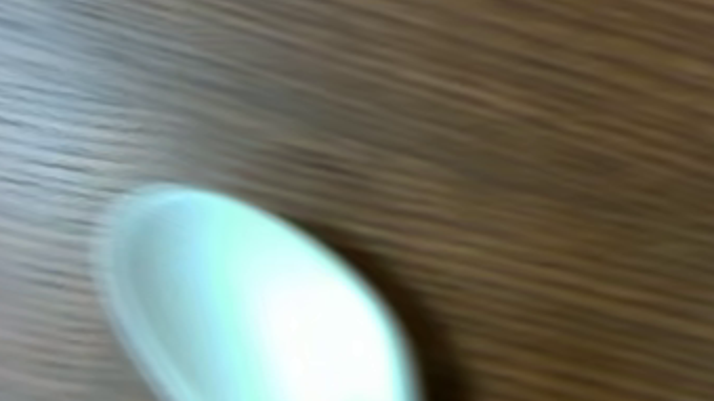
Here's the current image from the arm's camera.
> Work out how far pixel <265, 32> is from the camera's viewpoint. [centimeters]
11.2
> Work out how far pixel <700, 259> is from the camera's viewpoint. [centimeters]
9.4
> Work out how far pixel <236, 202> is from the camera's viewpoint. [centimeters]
10.9
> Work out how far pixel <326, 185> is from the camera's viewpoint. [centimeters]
10.7
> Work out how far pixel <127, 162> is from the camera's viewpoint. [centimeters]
11.5
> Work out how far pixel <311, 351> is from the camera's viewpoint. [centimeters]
10.0
